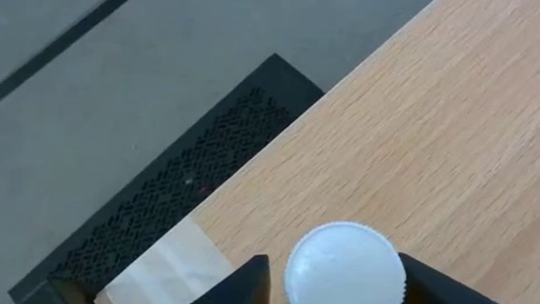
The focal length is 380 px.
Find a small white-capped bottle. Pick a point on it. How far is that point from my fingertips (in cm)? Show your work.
Where the fingertips would meet: pixel (328, 271), depth ≈ 11.0 cm
Small white-capped bottle: pixel (345, 282), depth ≈ 8.0 cm
Ahead = object depth - fingertip depth = 8.0 - 11.0 = -3.0 cm
Right of the fingertips ≈ 0.1 cm
Down from the fingertips ≈ -0.3 cm
Straight-line distance = √(ahead² + right² + down²) = √((-3.0)² + 0.1² + (-0.3)²) = 3.0 cm
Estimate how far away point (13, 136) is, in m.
1.377
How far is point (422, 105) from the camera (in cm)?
15.8
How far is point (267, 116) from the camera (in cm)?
64.6
